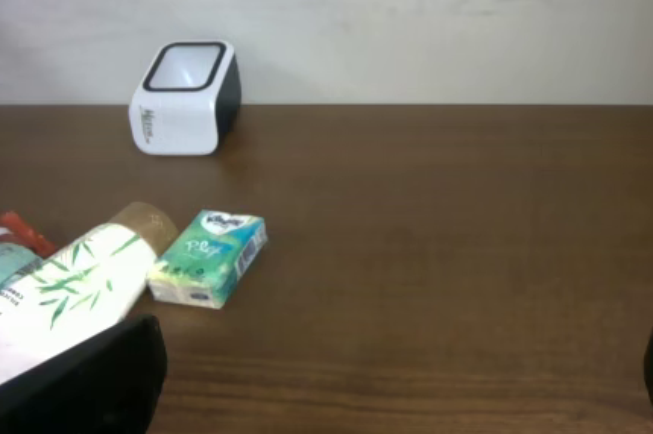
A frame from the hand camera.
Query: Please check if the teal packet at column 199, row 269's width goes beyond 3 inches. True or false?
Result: false
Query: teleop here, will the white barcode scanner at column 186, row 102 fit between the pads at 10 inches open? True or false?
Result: true
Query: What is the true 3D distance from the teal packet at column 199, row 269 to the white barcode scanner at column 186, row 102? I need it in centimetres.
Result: around 23.2 centimetres
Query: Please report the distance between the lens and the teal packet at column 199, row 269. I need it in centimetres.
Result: around 32.1 centimetres
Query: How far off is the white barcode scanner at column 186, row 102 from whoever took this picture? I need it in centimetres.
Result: around 49.4 centimetres
